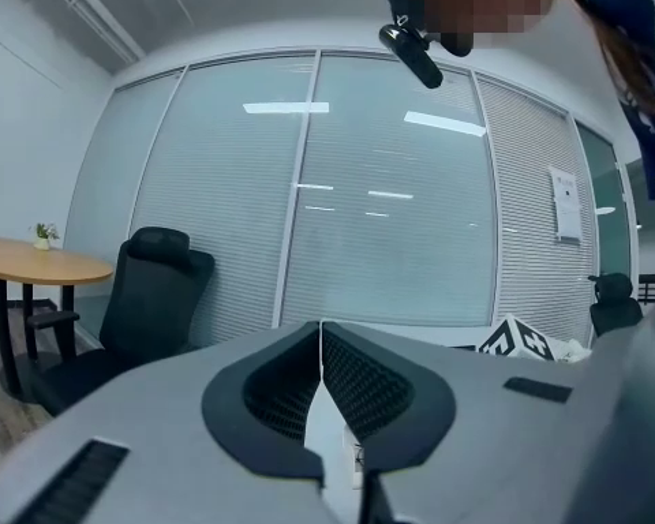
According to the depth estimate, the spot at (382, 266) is 964 millimeters from the camera.
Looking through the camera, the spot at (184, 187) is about 993 millimeters away.
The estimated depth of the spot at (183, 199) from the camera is 995 millimeters.
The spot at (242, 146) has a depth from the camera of 974 millimeters.
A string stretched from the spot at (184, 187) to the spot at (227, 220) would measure 370 millimeters.
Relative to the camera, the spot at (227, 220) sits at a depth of 987 millimeters.
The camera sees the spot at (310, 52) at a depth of 941 millimeters.
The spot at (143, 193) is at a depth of 1005 millimeters.
